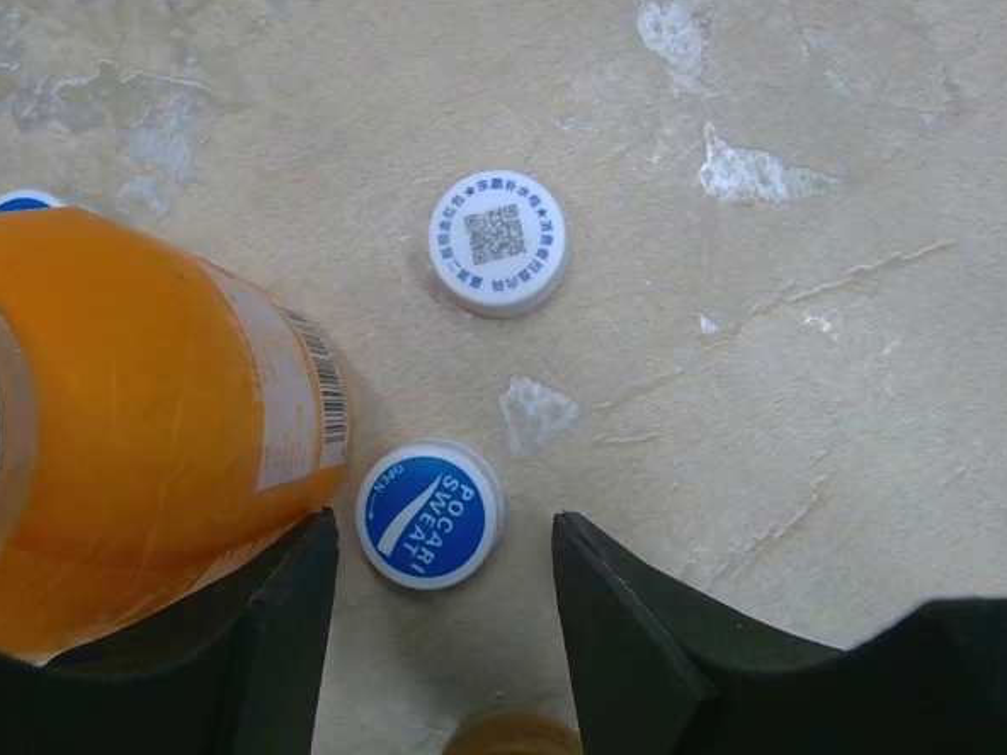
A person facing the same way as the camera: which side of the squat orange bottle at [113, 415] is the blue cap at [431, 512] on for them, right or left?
Right.
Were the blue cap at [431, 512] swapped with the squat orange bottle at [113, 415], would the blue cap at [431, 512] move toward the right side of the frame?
No.
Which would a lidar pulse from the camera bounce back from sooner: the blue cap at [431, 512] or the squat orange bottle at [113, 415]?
The squat orange bottle.
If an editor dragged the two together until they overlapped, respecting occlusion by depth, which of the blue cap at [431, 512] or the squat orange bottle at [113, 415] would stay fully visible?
The squat orange bottle.
